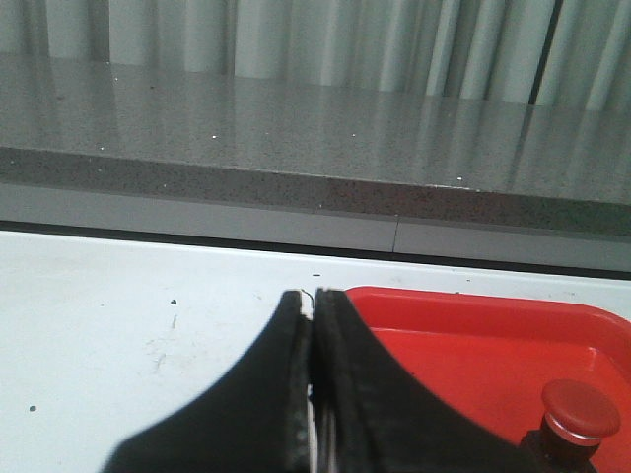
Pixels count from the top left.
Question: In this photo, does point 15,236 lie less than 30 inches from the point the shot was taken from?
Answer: Yep.

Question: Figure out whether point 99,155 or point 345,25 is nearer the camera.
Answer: Point 99,155.

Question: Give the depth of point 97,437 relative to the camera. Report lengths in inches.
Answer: 11.9 inches.

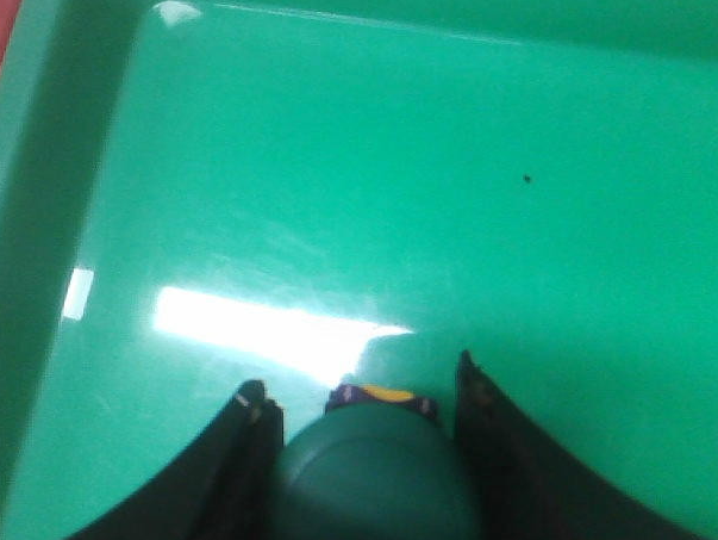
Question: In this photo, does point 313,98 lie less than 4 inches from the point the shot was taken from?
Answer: Nope.

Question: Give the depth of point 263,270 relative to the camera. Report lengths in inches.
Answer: 7.7 inches.

